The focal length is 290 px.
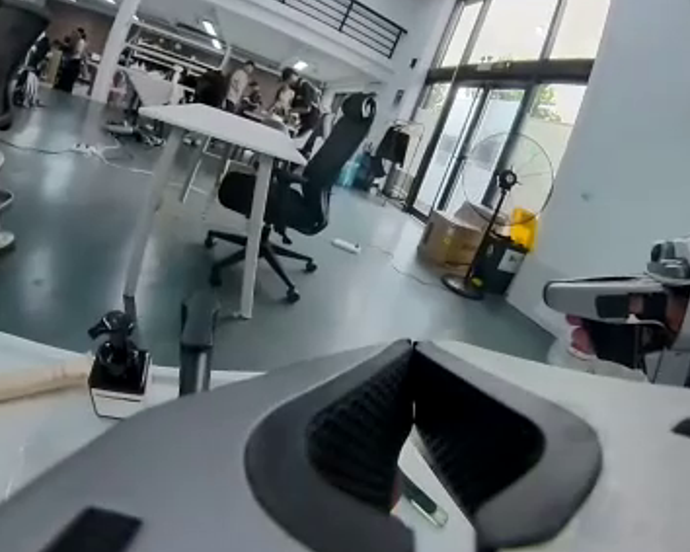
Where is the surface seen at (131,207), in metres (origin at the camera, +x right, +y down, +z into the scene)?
(-1.367, -0.355, 1.702)

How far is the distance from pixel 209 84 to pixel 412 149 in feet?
11.282

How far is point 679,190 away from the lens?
4.038ft

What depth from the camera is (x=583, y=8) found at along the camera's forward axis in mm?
1785

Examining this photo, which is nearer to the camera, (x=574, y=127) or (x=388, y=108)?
(x=574, y=127)

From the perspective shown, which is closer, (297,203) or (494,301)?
(297,203)

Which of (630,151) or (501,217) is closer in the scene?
(630,151)

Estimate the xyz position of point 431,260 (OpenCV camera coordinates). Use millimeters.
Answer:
(865, -138, 2891)

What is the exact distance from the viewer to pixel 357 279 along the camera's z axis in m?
2.010

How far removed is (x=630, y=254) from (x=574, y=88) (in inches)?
79.72

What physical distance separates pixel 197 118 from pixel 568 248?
8.973ft

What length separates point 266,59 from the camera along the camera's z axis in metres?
5.315

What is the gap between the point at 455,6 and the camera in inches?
148.88

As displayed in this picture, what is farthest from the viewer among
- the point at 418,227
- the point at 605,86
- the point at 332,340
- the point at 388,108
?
the point at 388,108

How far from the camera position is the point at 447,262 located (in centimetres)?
279.3

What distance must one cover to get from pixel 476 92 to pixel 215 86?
3.938 metres

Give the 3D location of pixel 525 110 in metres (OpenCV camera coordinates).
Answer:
(2.149, -1.935, 2.710)

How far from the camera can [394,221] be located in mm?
3825

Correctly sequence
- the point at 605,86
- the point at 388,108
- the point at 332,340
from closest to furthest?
1. the point at 332,340
2. the point at 605,86
3. the point at 388,108

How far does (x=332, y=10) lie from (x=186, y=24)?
9.794 feet

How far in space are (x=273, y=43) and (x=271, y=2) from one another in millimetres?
955

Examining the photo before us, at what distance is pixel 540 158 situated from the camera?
2.586 metres

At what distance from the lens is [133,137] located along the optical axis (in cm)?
289.9
